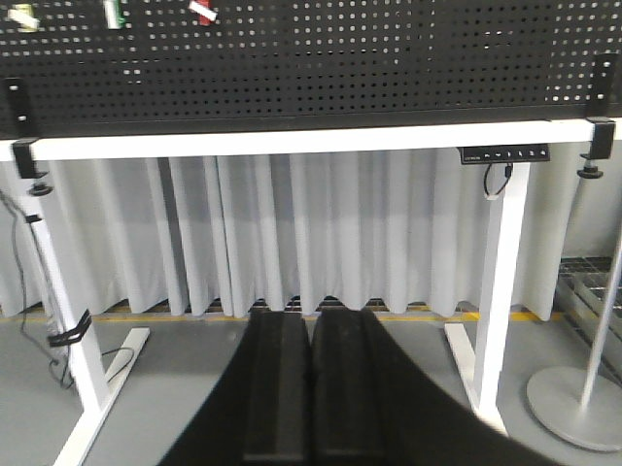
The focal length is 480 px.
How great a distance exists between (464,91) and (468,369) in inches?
39.66

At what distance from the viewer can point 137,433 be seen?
1305 mm

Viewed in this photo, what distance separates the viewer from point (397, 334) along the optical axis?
1.600 m

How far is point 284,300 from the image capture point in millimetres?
1722

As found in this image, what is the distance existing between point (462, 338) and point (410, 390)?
1.621 meters

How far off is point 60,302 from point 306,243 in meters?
0.734

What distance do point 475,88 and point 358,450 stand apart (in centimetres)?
72.9

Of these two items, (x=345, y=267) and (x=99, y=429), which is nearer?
(x=99, y=429)

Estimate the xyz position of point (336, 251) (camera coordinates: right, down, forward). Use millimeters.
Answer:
(96, 123, 1652)

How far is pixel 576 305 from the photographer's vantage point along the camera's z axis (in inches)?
62.53

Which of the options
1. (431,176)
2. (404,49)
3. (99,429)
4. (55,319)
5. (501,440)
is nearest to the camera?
(501,440)

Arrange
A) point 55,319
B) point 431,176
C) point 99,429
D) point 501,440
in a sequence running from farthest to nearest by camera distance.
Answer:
point 431,176
point 99,429
point 55,319
point 501,440

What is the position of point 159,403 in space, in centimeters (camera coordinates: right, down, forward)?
(-43.0, 54.2, 139.8)

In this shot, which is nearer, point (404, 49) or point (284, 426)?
point (284, 426)

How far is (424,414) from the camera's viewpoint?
0.074 meters

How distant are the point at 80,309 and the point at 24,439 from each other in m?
0.402

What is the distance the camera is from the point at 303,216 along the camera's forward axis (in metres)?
1.551

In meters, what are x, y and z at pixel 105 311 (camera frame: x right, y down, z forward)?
(-0.755, 0.353, 1.795)

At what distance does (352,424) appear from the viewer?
0.244 ft

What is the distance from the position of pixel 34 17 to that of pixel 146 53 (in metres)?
0.159

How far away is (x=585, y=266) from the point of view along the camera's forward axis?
1730mm

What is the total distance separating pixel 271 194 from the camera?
60.79 inches

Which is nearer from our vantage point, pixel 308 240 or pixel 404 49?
pixel 404 49
